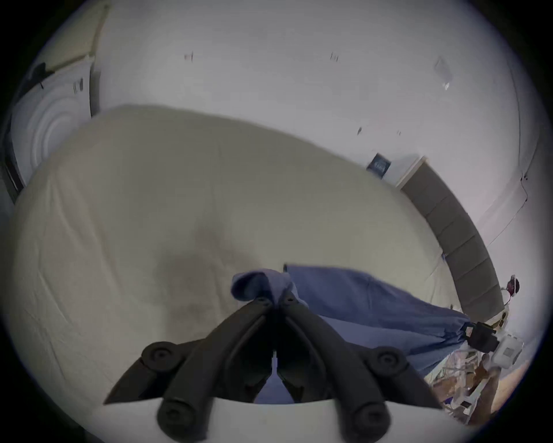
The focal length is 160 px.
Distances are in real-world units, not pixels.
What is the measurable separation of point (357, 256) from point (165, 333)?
0.425 metres

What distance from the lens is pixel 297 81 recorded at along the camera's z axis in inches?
22.78

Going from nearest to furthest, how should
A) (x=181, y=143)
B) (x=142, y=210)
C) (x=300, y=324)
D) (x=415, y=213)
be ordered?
(x=300, y=324), (x=142, y=210), (x=181, y=143), (x=415, y=213)

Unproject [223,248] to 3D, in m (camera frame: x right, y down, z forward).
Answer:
(-0.091, 0.045, 0.268)

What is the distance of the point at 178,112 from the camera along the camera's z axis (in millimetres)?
579

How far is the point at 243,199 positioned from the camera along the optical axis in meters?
0.357

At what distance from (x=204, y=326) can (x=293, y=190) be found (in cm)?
38.5

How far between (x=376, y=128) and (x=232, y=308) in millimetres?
1108

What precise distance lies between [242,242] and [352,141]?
3.013 ft

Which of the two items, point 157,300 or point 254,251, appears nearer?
point 157,300

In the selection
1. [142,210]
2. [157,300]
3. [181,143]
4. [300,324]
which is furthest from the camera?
[181,143]

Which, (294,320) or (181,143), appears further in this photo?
(181,143)

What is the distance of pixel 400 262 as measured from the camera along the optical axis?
17.40 inches

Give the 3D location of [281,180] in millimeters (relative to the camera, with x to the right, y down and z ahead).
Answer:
(13, -121, 462)

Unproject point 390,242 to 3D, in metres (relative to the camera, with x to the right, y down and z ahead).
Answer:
(0.404, 0.071, 0.489)

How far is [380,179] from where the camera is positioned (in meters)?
0.956

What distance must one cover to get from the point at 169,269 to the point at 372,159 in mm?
1200

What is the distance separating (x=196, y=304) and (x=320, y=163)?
2.200 ft

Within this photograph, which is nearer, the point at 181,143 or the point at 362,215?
the point at 181,143

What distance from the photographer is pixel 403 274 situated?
0.411 metres

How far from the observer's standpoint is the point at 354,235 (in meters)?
0.429

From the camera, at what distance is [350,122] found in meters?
0.746

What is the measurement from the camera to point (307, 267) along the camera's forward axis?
0.290 meters
